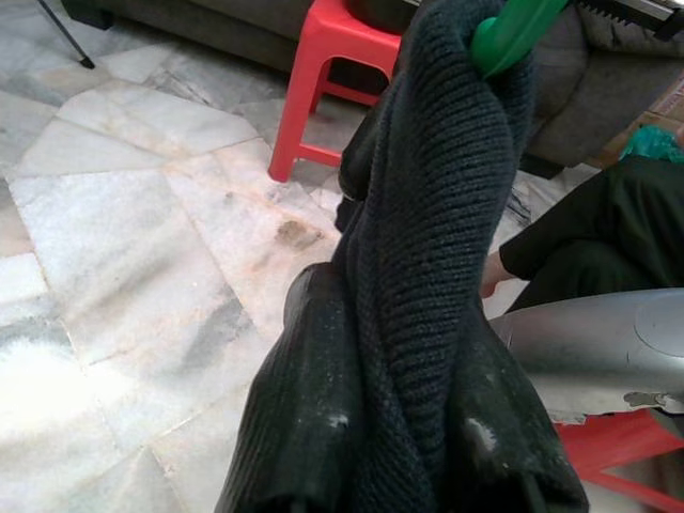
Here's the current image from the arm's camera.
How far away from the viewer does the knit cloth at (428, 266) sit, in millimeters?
approximately 59 millimeters
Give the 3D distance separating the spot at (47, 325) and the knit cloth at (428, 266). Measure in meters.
approximately 0.972 meters
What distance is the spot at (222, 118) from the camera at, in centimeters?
approximately 127.1 centimeters
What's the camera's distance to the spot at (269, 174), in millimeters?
approximately 1177 millimeters
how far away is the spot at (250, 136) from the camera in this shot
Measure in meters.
approximately 1.253 meters
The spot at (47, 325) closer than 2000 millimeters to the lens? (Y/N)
Y
